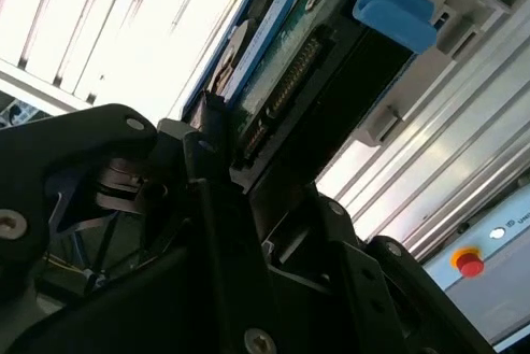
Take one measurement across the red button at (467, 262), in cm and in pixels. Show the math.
Real span ≈ 3.2 cm
Edge pixels: (460, 255), (479, 274)
Span in pixels = √((479 − 460)² + (274 − 255)²) = 27 px
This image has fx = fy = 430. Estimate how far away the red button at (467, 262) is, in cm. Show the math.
Distance = focal length × real span / span in pixels = 430 × 3.2 / 27 = 51.0 cm
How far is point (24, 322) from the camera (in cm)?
6.7
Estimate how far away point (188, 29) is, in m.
0.435
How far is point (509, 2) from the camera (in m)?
0.373
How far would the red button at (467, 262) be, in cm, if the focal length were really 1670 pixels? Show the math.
Distance = focal length × real span / span in pixels = 1670 × 3.2 / 27 = 197.9 cm
